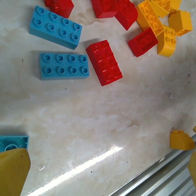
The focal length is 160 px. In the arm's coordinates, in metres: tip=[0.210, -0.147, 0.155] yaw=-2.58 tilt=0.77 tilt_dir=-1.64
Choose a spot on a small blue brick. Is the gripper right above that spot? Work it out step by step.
Small blue brick: at (11, 143)
Going straight down, the gripper lands at: (57, 137)
Error right in the picture ≈ -0.054 m
Error up in the picture ≈ -0.003 m
Picture right, in the arm's axes = (cos(yaw), sin(yaw)) = (cos(-2.58), sin(-2.58)) = (-0.846, -0.533)
Picture up, in the arm's axes = (-sin(yaw), cos(yaw)) = (0.533, -0.846)
Move = error right · picture right + error up · picture up = -0.054 · (-0.846, -0.533) + (-0.003) · (0.533, -0.846) = (0.044, 0.031) m
Goal = tip + move = (0.210, -0.147) + (0.044, 0.031) = (0.254, -0.116) m
Distance to move = √(0.044² + 0.031²) = 0.054 m
Lined up (within 0.02 m)? 0.054 ≥ 0.02, so no
